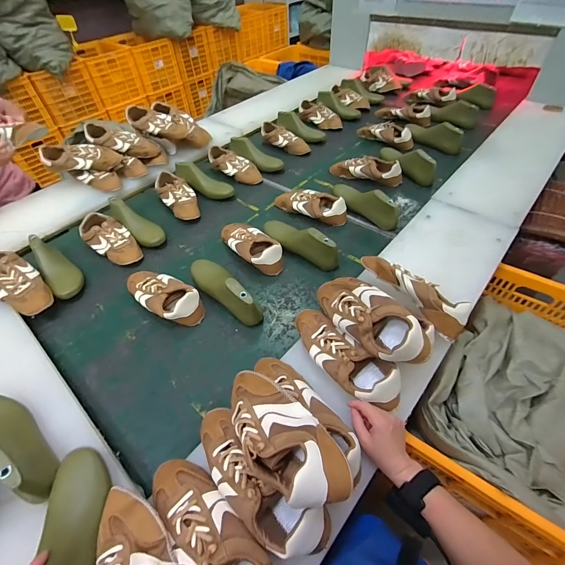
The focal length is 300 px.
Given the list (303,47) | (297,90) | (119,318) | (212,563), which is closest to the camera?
(212,563)

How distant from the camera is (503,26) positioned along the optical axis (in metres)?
1.312

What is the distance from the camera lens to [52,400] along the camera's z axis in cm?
57.4

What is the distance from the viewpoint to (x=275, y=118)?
1.383 metres

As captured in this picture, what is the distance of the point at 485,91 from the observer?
4.933ft

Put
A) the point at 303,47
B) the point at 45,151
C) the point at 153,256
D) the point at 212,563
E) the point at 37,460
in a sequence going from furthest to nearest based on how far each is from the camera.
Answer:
the point at 303,47 > the point at 45,151 > the point at 153,256 > the point at 37,460 > the point at 212,563

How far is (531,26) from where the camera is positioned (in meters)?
1.242

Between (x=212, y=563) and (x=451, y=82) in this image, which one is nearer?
(x=212, y=563)

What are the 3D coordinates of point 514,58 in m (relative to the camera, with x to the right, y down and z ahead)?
(1.047, -1.008, 1.365)

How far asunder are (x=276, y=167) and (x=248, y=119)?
428 mm

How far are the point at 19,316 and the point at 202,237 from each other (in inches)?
19.22

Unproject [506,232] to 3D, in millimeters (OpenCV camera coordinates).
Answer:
(590, -131, 798)

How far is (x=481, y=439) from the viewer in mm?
637

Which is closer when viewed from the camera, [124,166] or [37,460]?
[37,460]

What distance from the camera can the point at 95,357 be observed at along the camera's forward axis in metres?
0.685

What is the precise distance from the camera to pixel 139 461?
0.543 m

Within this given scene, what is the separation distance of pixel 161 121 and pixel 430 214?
38.79 inches

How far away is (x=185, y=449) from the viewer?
0.548 meters

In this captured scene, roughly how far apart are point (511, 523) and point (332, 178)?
101.7 cm

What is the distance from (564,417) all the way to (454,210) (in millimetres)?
559

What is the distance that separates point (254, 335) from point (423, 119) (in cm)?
126.3

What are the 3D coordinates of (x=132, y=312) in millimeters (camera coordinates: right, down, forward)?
(-374, 74, 758)

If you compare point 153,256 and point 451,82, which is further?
point 451,82
